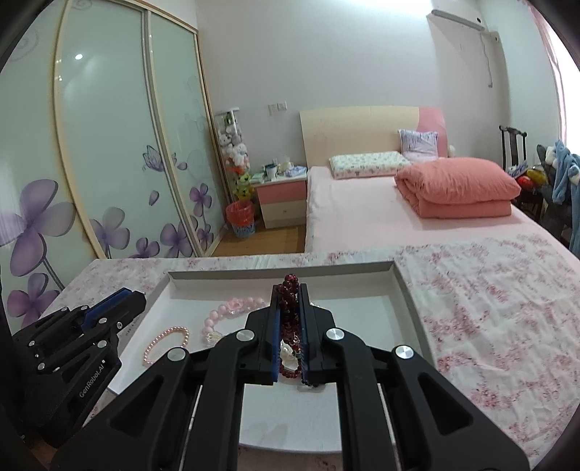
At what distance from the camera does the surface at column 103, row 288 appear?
About 0.34 m

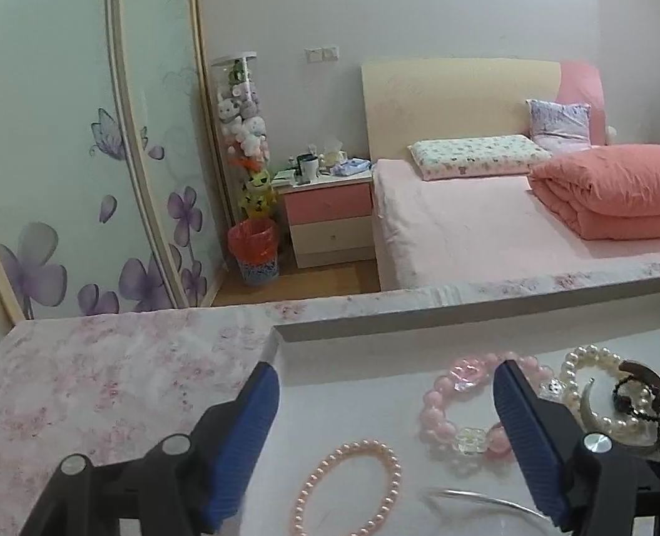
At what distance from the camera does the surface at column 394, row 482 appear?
About 0.17 m

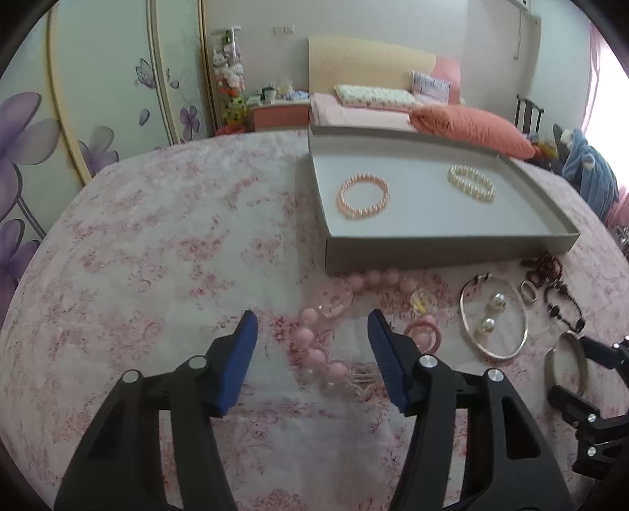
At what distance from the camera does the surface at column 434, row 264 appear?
About 0.16 m

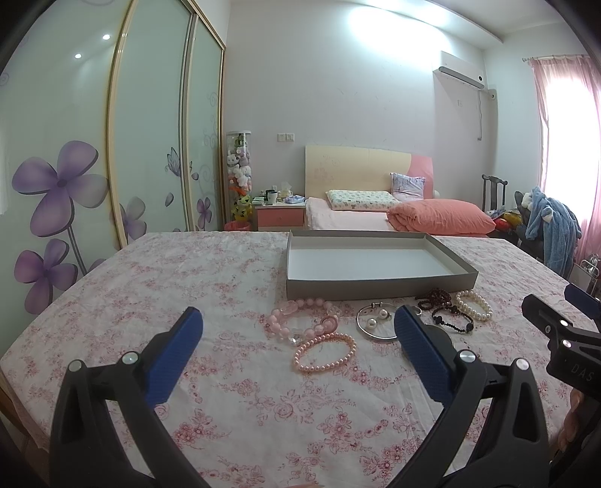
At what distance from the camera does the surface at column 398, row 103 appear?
About 2.04 m

